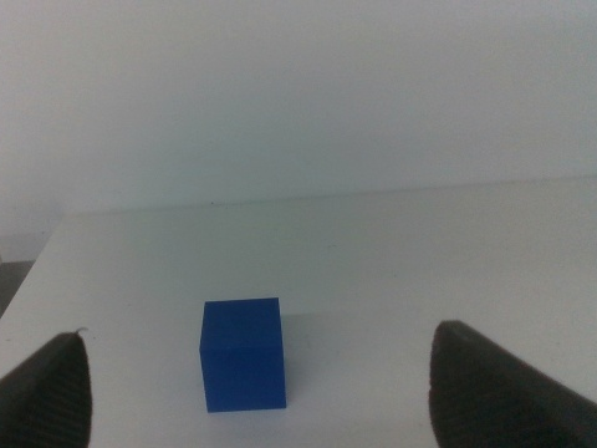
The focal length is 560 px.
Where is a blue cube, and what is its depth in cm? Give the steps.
Position in the image: (244, 355)
Endpoints: (238, 301), (245, 410)
Span in pixels = √((245 - 238)² + (410 - 301)²) = 109 px
True span ≈ 6.9 cm
Distance = focal length × true span / span in pixels = 560 × 6.9 / 109 = 35.4 cm
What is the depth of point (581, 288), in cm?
44.6
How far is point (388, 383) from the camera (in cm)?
37.0
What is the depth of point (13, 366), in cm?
41.6
